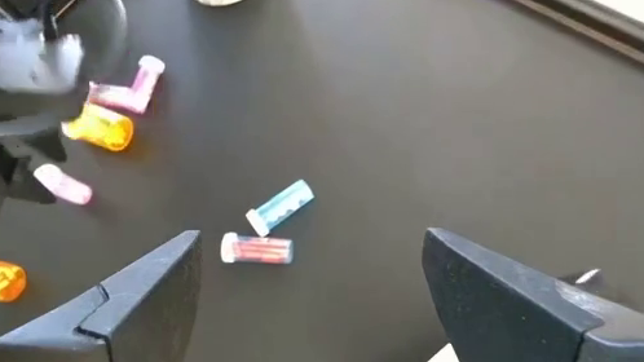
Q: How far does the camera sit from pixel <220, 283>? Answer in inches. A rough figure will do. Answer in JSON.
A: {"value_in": 16}
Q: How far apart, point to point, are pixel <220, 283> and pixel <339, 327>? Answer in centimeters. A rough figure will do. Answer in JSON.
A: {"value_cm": 12}
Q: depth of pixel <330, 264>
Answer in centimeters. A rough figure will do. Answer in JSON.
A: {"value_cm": 39}
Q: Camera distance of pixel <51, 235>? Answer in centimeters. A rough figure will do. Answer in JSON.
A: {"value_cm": 44}
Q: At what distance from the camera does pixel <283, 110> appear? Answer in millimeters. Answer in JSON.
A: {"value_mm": 452}
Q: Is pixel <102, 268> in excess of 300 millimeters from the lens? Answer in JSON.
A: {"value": true}
